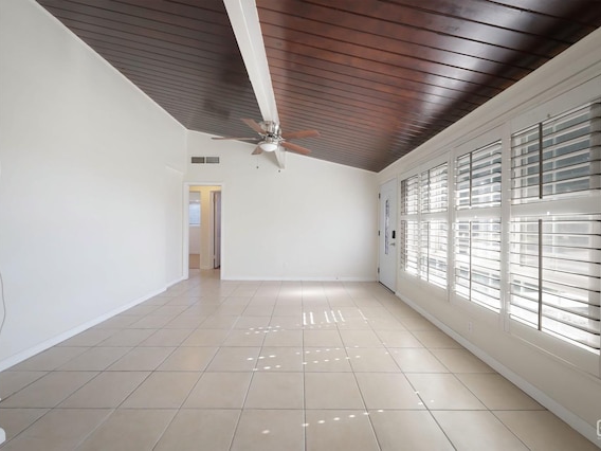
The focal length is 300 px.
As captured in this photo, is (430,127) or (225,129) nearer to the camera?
(430,127)

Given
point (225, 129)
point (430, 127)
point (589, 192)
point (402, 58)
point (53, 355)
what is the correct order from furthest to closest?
point (225, 129), point (430, 127), point (53, 355), point (402, 58), point (589, 192)

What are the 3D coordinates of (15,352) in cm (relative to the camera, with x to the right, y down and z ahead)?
(-260, 115, 272)

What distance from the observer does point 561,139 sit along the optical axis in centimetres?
206

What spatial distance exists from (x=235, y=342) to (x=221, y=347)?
0.19 metres

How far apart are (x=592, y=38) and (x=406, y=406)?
8.70 feet

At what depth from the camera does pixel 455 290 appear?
340 centimetres

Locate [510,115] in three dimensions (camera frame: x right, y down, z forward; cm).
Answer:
(180, -94, 257)

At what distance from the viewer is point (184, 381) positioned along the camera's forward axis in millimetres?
2487

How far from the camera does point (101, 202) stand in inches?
151

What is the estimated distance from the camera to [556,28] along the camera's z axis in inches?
71.2

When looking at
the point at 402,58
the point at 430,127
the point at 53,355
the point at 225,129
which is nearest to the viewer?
the point at 402,58

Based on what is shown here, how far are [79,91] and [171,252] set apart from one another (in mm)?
3411

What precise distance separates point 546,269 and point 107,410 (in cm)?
324

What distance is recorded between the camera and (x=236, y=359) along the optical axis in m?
2.90

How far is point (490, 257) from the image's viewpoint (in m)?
2.78

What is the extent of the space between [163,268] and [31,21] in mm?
3941

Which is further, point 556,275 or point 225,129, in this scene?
point 225,129

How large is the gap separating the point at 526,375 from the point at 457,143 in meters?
2.38

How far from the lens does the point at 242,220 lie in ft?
22.3

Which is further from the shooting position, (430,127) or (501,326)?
(430,127)

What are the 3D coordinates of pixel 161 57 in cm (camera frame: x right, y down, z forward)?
(-163, -197, 350)

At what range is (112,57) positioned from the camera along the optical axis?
3.72 metres
